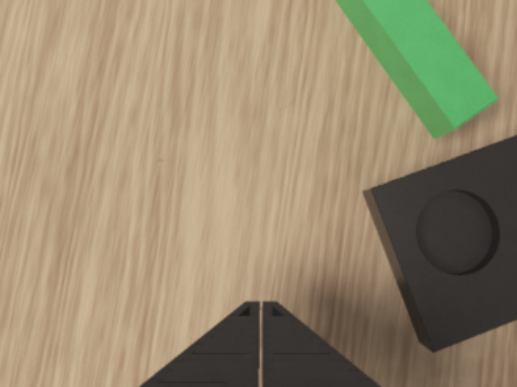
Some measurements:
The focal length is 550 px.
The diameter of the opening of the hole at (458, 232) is 33 mm.
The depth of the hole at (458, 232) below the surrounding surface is 8 mm.
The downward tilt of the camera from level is 87°.
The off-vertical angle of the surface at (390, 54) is 0°.
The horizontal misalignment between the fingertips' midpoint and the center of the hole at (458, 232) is 80 mm.
